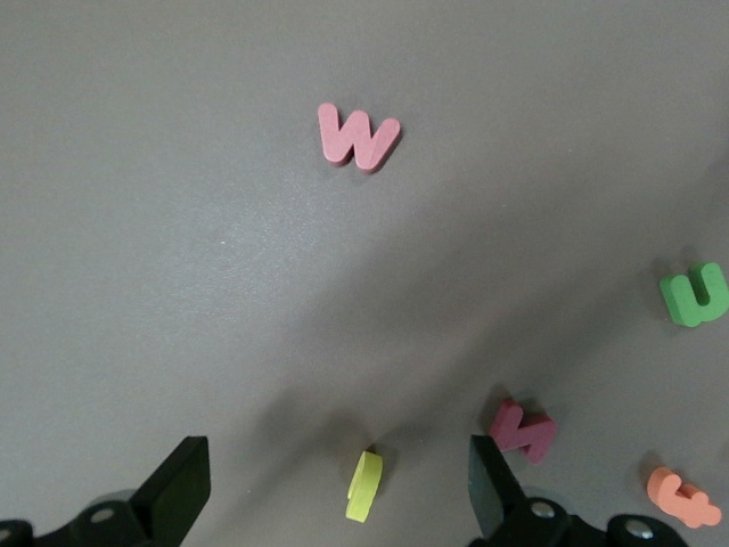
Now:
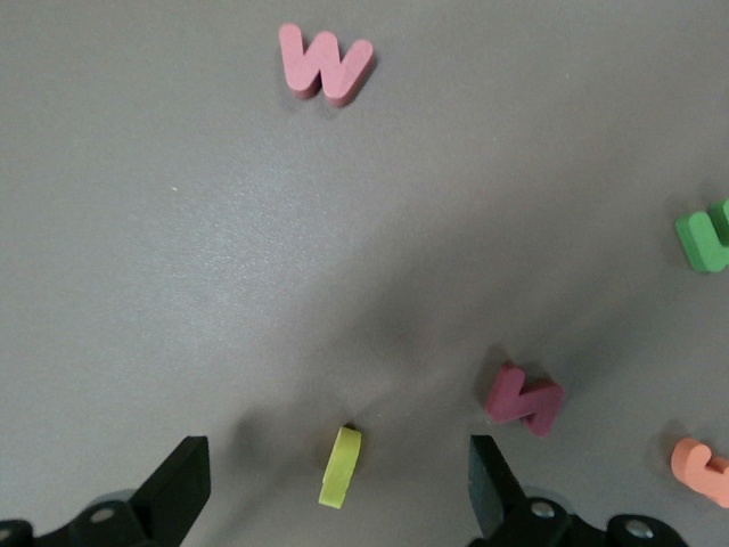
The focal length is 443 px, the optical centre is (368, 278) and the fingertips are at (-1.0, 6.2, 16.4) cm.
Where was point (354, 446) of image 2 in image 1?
[376, 469]
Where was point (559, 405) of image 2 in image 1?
[552, 437]
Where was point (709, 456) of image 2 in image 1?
[679, 483]
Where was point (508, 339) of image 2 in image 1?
[510, 378]
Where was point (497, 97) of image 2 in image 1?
[507, 168]
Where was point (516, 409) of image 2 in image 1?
[515, 440]
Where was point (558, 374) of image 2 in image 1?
[552, 410]
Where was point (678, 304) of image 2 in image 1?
[659, 352]
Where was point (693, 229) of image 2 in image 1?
[674, 290]
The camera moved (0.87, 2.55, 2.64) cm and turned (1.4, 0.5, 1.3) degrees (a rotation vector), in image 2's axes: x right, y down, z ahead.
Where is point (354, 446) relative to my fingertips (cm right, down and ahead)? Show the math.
Match in image 1: (376, 469)
Lens distortion: small
With the camera's turn undone = (376, 469) rotated by (-1.4, -0.5, -1.3) degrees = (377, 482)
Parallax in y = 482 − 446 = 36 px
Pixels from centre = 482 − 278 = 204 px
Depth = (focal length × move down − pixels from centre × move ahead) / parallax = (443 × 2.55 − 204 × 2.64) / 36 = (1129.65 − 538.56) / 36 = 591.09 / 36 = 16.4 cm
Right of the camera = (x − centre x) × depth / focal length = (354 − 368) × 16.4 / 443 = -0.5 cm
Down from the camera = (y − centre y) × depth / focal length = (446 − 278) × 16.4 / 443 = 6.2 cm
Offset = (right, down, depth) − fingertips = (-0.5, 6.2, 16.4) − (-1.0, 6.2, 16.4) = (0.5, 0.0, 0.0) cm
Between the fingers? yes
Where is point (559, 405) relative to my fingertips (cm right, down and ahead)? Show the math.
Match in image 1: (552, 437)
Lens distortion: small
With the camera's turn undone = (552, 437) rotated by (-1.4, -0.5, -1.3) degrees = (553, 445)
Parallax in y = 445 − 405 = 40 px
Pixels from centre = 445 − 278 = 167 px
Depth = (focal length × move down − pixels from centre × move ahead) / parallax = (443 × 2.55 − 167 × 2.64) / 40 = (1129.65 − 440.88) / 40 = 688.77 / 40 = 17.2 cm
Right of the camera = (x − centre x) × depth / focal length = (559 − 368) × 17.2 / 443 = 7.4 cm
Down from the camera = (y − centre y) × depth / focal length = (405 − 278) × 17.2 / 443 = 4.9 cm
Offset = (right, down, depth) − fingertips = (7.4, 4.9, 17.2) − (-1.0, 6.2, 16.4) = (8.4, -1.3, 0.8) cm
Between the fingers? no
